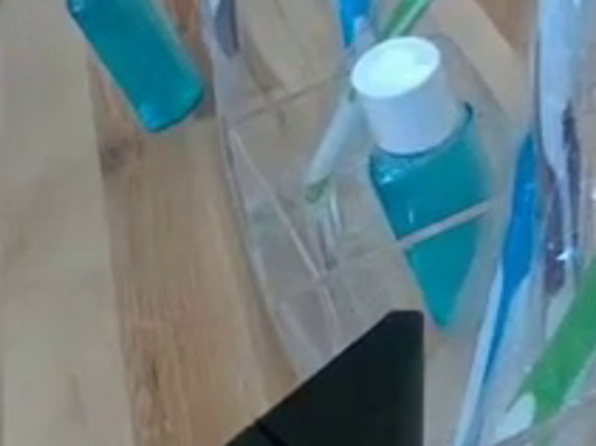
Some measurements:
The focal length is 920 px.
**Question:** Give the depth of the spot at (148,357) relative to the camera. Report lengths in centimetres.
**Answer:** The camera sees the spot at (148,357) at a depth of 32.4 cm.

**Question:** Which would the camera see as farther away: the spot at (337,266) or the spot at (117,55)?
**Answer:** Seen from the camera, of the spot at (337,266) and the spot at (117,55) the further one is the spot at (117,55).

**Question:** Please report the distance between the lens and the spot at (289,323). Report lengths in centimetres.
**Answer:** From where the picture was taken, the spot at (289,323) is about 31.0 cm away.

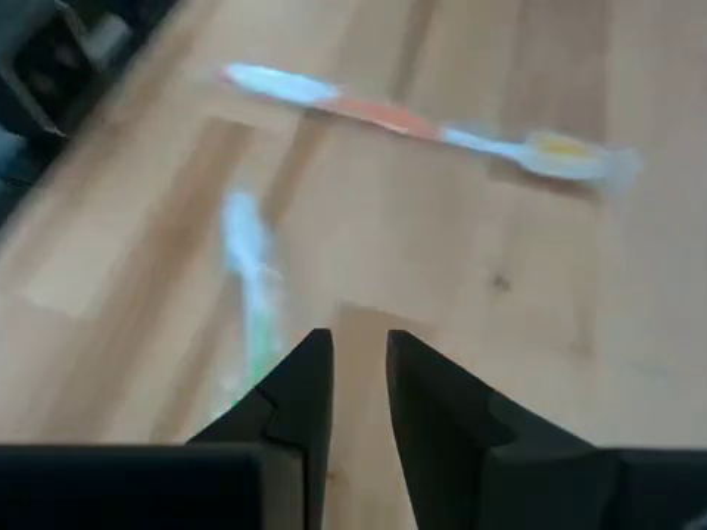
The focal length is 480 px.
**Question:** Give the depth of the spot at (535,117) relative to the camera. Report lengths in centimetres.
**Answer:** The camera sees the spot at (535,117) at a depth of 22.7 cm.

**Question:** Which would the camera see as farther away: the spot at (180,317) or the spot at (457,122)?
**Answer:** Seen from the camera, of the spot at (180,317) and the spot at (457,122) the further one is the spot at (457,122).

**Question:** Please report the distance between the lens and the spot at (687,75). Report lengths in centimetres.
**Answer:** From where the picture was taken, the spot at (687,75) is about 24.3 cm away.

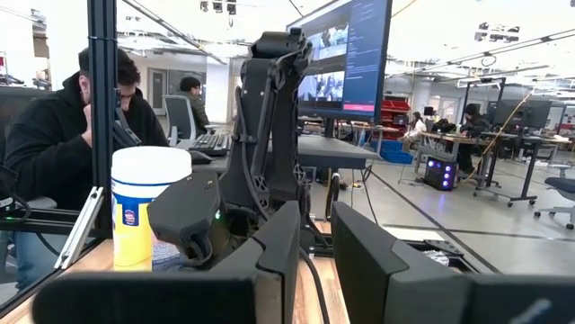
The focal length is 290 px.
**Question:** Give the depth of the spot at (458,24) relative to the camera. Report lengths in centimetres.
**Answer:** The camera sees the spot at (458,24) at a depth of 480.2 cm.

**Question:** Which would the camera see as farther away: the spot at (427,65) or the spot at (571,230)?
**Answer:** Seen from the camera, of the spot at (427,65) and the spot at (571,230) the further one is the spot at (427,65).

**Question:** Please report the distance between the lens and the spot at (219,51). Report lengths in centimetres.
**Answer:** From where the picture was taken, the spot at (219,51) is about 509.7 cm away.

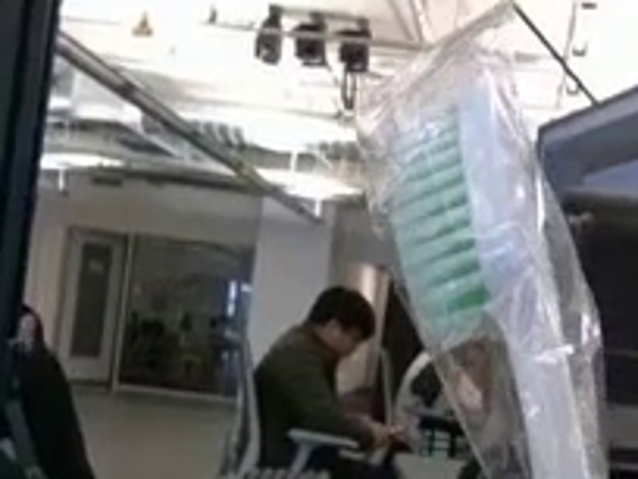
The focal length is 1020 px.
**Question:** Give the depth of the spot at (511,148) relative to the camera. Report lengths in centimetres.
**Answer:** The camera sees the spot at (511,148) at a depth of 10.6 cm.

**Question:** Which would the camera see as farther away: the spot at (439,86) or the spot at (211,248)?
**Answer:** Seen from the camera, of the spot at (439,86) and the spot at (211,248) the further one is the spot at (211,248).

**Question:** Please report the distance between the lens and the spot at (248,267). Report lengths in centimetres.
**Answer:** From where the picture was taken, the spot at (248,267) is about 562.1 cm away.

